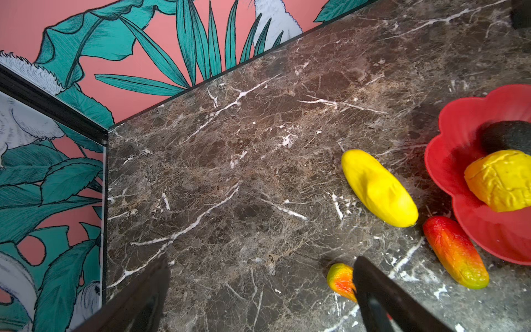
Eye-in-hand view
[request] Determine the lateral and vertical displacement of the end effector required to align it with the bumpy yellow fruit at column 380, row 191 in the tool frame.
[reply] The alignment correction needed for the bumpy yellow fruit at column 380, row 191 in gripper coordinates is 16.0 centimetres right and 5.9 centimetres down.
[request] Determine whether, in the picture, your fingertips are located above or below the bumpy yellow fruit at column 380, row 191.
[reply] The fingertips appear below the bumpy yellow fruit at column 380, row 191 in the picture.
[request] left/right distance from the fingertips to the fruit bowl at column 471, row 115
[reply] The lateral move that lines the hand up with the fruit bowl at column 471, row 115 is 30.9 centimetres right.
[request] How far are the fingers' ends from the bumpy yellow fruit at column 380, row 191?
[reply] The gap from the gripper tips to the bumpy yellow fruit at column 380, row 191 is around 22.4 centimetres.
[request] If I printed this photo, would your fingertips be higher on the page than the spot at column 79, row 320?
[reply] Yes.
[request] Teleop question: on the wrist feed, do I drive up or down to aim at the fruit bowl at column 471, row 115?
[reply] In the wrist camera frame, the gripper points at the fruit bowl at column 471, row 115 by going up.
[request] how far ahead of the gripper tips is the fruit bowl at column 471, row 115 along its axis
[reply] Along the gripper's pointing direction, the fruit bowl at column 471, row 115 lies ahead of the fingertips by 21.1 centimetres.
